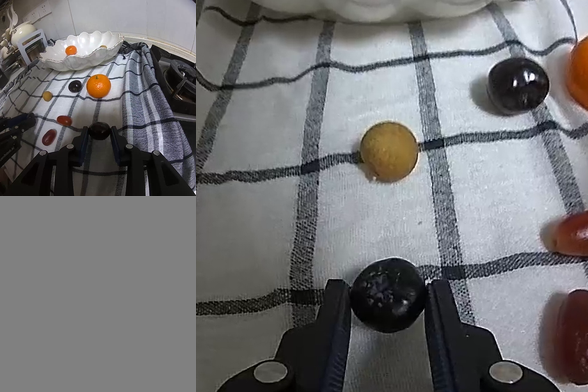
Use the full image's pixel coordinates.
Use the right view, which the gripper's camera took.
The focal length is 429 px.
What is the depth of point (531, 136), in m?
0.183
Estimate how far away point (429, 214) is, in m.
0.160
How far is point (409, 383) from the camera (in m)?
0.123
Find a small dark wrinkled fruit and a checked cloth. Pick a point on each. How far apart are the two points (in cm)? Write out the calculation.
Small dark wrinkled fruit: at (388, 301), depth ≈ 11.4 cm
Checked cloth: at (224, 141), depth ≈ 18.2 cm
Offset in the image plane ≈ 8.9 cm
Depth offset = 18.2 - 11.4 = 6.8 cm
Distance = √(offset in the image plane² + depth offset²) = √(8.9² + 6.8²) = 11.2 cm
